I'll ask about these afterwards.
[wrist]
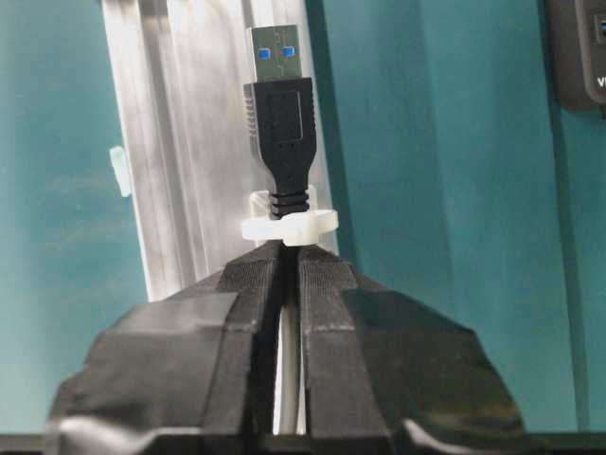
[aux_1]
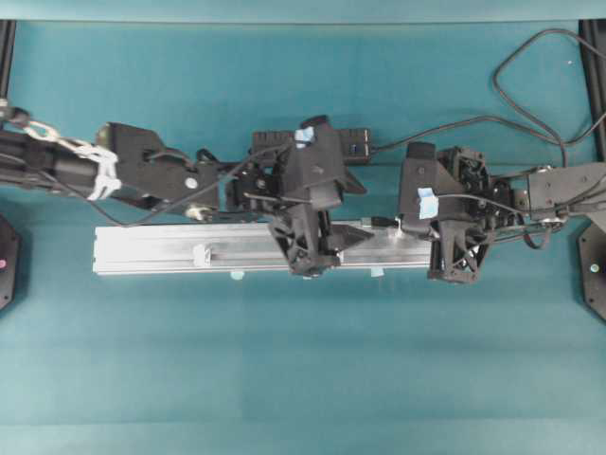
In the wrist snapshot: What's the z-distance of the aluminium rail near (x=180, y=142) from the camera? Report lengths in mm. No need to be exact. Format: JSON {"value_mm": 184}
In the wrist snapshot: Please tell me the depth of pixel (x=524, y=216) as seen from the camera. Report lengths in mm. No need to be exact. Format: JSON {"value_mm": 222}
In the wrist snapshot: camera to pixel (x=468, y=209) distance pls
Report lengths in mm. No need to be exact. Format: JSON {"value_mm": 220}
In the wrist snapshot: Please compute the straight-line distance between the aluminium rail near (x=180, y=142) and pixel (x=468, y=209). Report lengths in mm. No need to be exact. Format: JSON {"value_mm": 105}
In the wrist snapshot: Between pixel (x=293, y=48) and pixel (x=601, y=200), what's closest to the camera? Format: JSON {"value": "pixel (x=293, y=48)"}
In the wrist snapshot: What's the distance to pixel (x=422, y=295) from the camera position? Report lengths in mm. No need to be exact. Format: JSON {"value_mm": 220}
